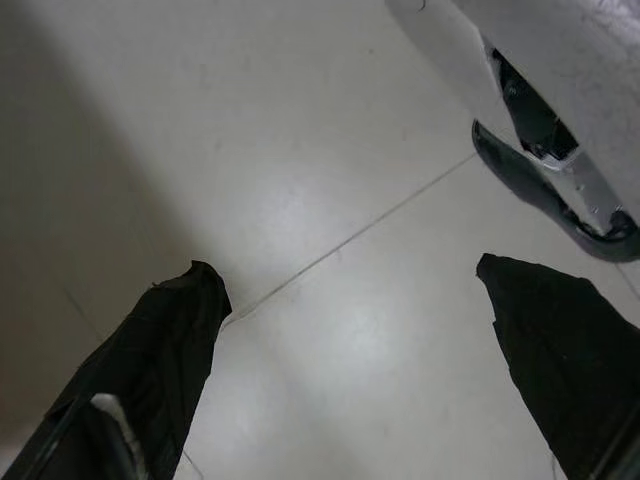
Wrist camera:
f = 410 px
How far into the scene is point (138, 376), counting from the camera in centimeters? Roughly is fine.
6
please estimate depth for point (260, 19)
Measure in centimeters. Roughly is fine.
51
Is point (392, 167) in excess of 100 centimetres from the lens? (yes/no)
no
Where along the depth axis is point (329, 342), counting from the camera in centimeters? Roughly is fine.
54
Camera distance of point (214, 255) in centimeters? Roughly is fine.
53
Camera distance of point (352, 356) in centimeters? Roughly is fine.
54
How far away from the viewer does point (323, 170) sit in centimeters? Roughly is fine.
53
